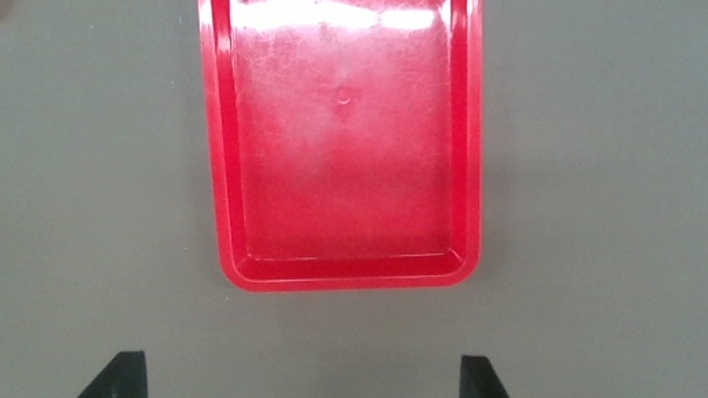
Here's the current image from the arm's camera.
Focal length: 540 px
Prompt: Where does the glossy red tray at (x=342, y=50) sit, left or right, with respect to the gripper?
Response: Right

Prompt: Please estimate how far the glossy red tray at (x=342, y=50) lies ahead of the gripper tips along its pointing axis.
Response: 385 millimetres

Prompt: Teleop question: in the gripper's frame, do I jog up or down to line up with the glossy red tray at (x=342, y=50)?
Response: Up

